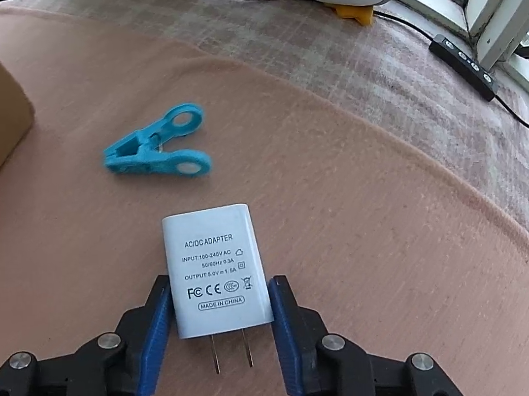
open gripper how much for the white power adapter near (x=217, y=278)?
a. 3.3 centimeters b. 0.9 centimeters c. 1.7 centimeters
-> a. 3.3 centimeters
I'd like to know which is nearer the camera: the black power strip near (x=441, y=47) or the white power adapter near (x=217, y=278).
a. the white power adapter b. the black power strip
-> a. the white power adapter
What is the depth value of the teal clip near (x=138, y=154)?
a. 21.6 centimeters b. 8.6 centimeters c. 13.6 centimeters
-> c. 13.6 centimeters
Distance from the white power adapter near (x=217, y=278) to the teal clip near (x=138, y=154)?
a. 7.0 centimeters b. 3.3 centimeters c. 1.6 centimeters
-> a. 7.0 centimeters
